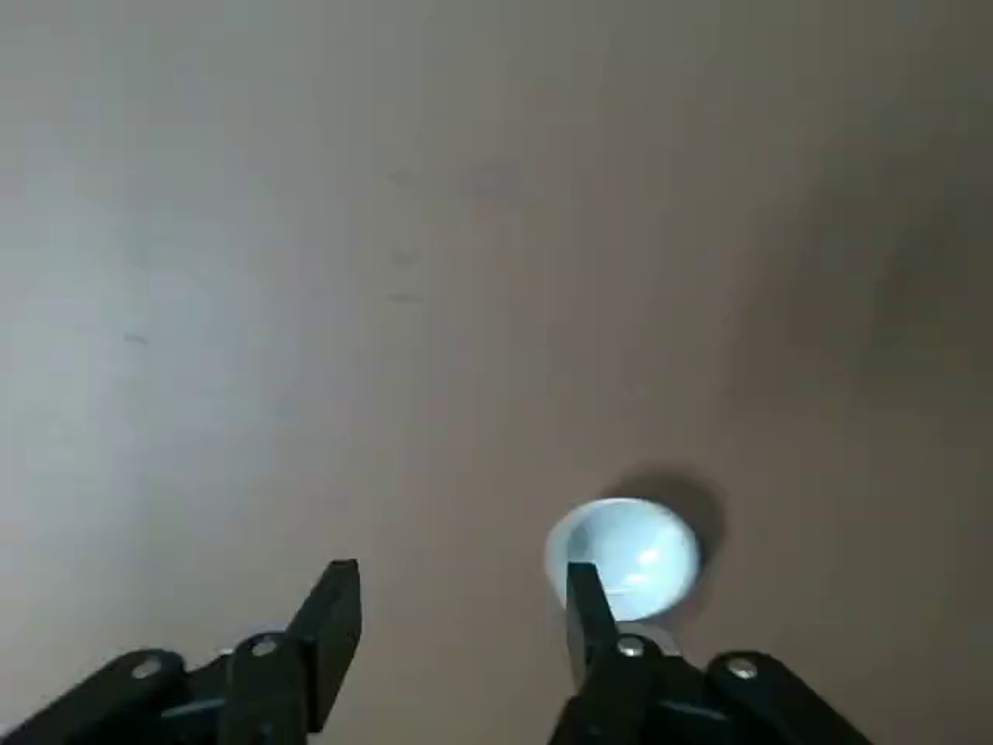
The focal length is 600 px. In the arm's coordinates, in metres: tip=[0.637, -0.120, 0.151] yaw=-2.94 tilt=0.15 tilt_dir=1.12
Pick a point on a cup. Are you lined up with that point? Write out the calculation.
Cup: pixel (624, 561)
Going straight down, the gripper lands at: (508, 418)
Gap right in the image ~ 0.059 m
Gap up in the image ~ -0.071 m
Image right, in the arm's axes = (cos(yaw), sin(yaw)) = (cos(-2.94), sin(-2.94)) = (-0.980, -0.200)
Image up, in the arm's axes = (-sin(yaw), cos(yaw)) = (0.200, -0.980)
Move = gap right * image right + gap up * image up = 0.059 * (-0.980, -0.200) + (-0.071) * (0.200, -0.980) = (-0.072, 0.058) m
Target = tip + move = (0.637, -0.120) + (-0.072, 0.058) = (0.565, -0.062) m
Length of the move = sqrt((-0.072)**2 + 0.058**2) = 0.092 m
Lined up (within 0.02 m)? 0.092 >= 0.02, so no
